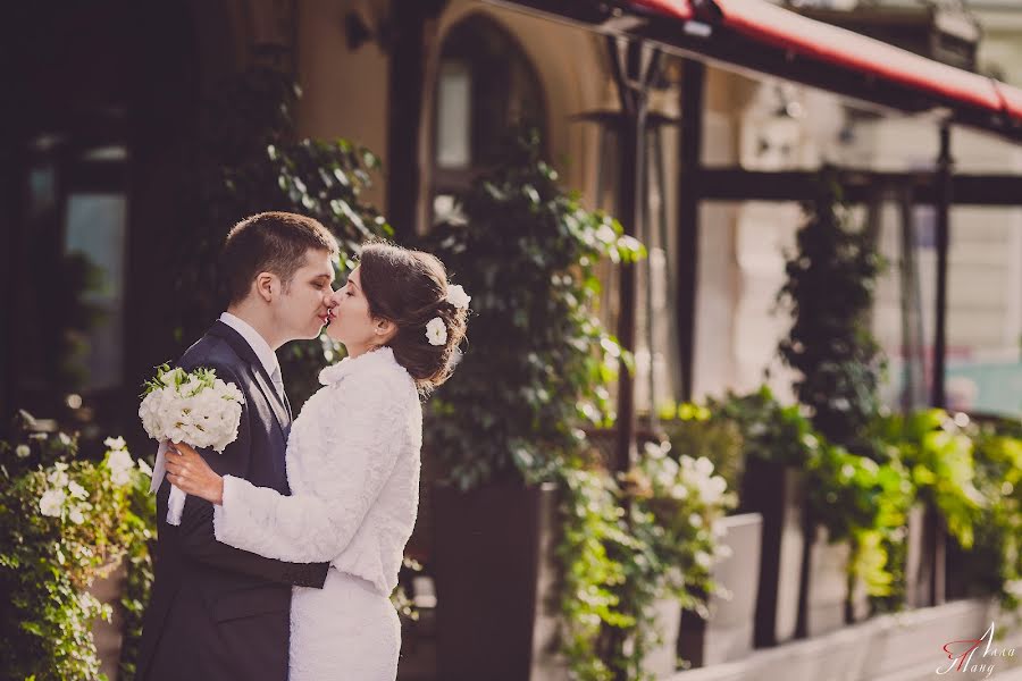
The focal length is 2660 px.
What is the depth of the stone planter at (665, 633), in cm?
1083.2
